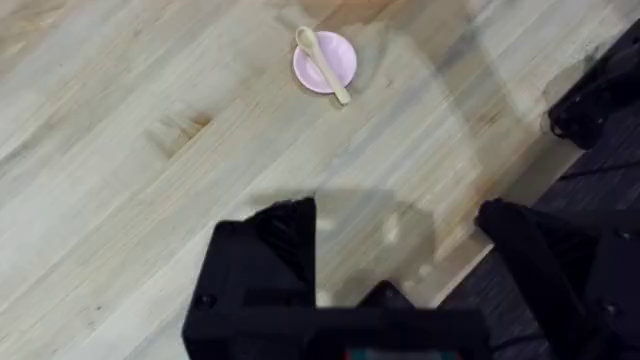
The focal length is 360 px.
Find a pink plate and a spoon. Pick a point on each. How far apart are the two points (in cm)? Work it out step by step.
Pink plate: at (336, 46), depth ~ 45.9 cm
Spoon: at (305, 35), depth ~ 45.6 cm
Gap in the image plane ~ 4.1 cm
Depth gap = 45.9 - 45.6 = 0.3 cm
Total distance = sqrt(gap in the image plane**2 + depth gap**2) = sqrt(4.1**2 + 0.3**2) = 4.1 cm
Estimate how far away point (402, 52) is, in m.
0.47
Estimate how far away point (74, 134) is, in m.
0.44
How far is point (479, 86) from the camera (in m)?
0.47
